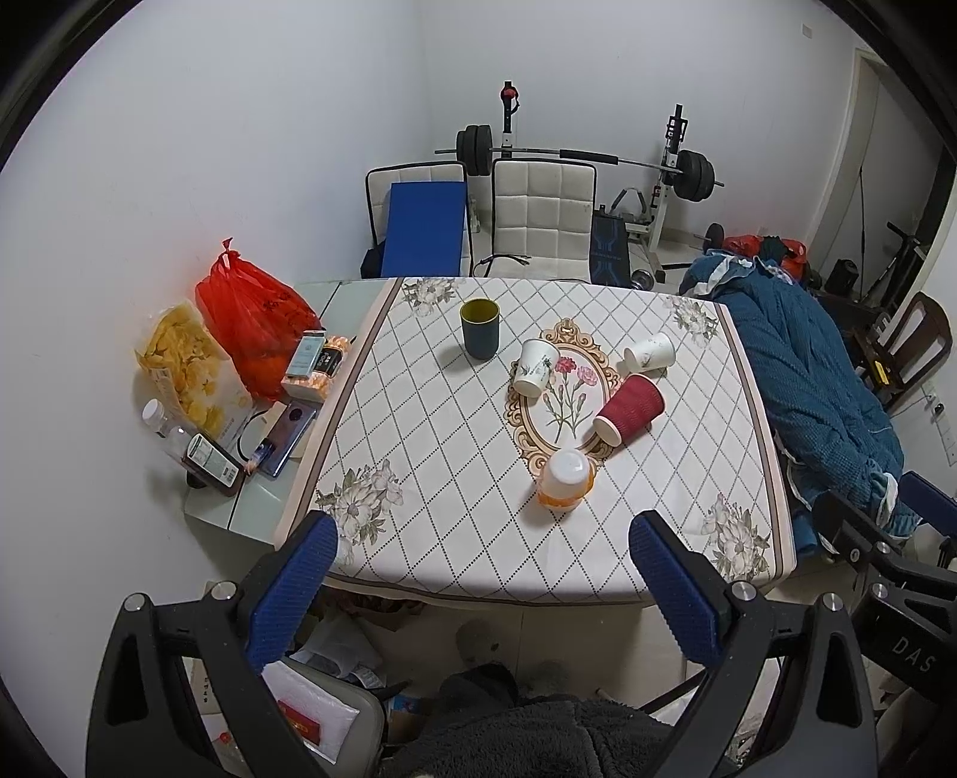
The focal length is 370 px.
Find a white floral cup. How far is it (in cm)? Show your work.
Pixel: (535, 376)
Edges: (522, 395), (545, 340)
Apparent span = √((545 − 522)² + (395 − 340)²) = 60 px
True span ≈ 10.4 cm
Depth = focal length × true span / apparent span = 370 × 10.4 / 60 = 64.1 cm
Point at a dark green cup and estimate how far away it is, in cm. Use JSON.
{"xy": [481, 328], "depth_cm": 62.4}
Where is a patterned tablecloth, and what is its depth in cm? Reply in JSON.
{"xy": [430, 455], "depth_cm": 58.5}
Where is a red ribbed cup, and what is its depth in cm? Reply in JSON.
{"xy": [628, 410], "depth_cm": 53.9}
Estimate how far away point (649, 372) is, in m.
0.661
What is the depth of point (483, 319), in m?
0.664
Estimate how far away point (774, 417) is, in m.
1.053
